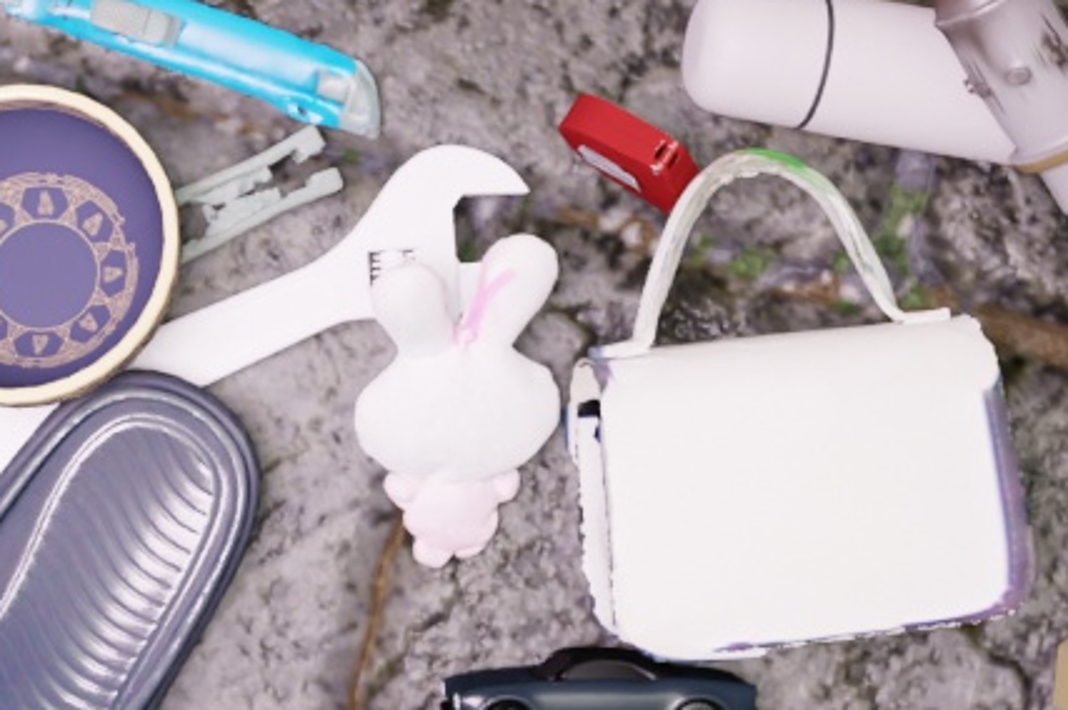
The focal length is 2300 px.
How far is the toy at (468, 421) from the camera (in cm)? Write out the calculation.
Endpoints: (430, 267), (430, 569)
Actual size: about 10.9 cm
Size in the image = 569 - 267 = 302 px
Depth = focal length * actual size / size in the image = 2300 * 10.9 / 302 = 83.0 cm
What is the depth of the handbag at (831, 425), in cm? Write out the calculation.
Endpoints: (757, 150), (757, 655)
Actual size: about 18.2 cm
Size in the image = 655 - 150 = 505 px
Depth = focal length * actual size / size in the image = 2300 * 18.2 / 505 = 82.9 cm
